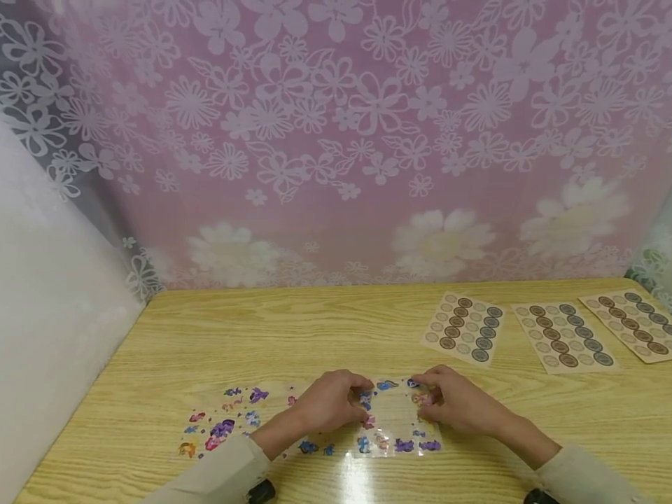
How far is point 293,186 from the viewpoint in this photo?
0.535 m

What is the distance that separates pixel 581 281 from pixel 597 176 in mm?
258

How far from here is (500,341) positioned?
562 millimetres

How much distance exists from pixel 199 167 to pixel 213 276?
10.63 inches

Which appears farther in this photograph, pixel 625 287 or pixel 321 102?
pixel 625 287

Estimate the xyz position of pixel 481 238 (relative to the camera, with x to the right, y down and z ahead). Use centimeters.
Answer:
(26.1, -2.7, 59.4)

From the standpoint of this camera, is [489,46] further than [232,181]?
No

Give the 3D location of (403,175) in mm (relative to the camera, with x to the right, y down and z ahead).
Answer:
(104, -130, 512)

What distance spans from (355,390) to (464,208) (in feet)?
1.191

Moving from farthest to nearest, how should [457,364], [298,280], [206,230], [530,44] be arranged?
1. [298,280]
2. [206,230]
3. [457,364]
4. [530,44]

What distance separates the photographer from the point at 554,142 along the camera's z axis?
475 millimetres

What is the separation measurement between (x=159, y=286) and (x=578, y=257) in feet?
2.767

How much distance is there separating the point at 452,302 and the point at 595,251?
28.8 cm

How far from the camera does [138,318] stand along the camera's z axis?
68.0cm

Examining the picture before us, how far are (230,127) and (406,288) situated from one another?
17.71 inches

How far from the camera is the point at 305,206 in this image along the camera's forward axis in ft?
1.840

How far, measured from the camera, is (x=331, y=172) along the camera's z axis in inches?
20.25

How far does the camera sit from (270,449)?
36.8cm

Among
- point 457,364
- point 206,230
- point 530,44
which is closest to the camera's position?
point 530,44

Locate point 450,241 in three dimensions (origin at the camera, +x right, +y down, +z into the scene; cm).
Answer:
(20.8, -2.2, 60.1)

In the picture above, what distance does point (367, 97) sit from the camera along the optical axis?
44.2 centimetres

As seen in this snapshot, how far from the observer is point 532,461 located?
0.341 meters

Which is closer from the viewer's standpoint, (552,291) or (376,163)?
(376,163)
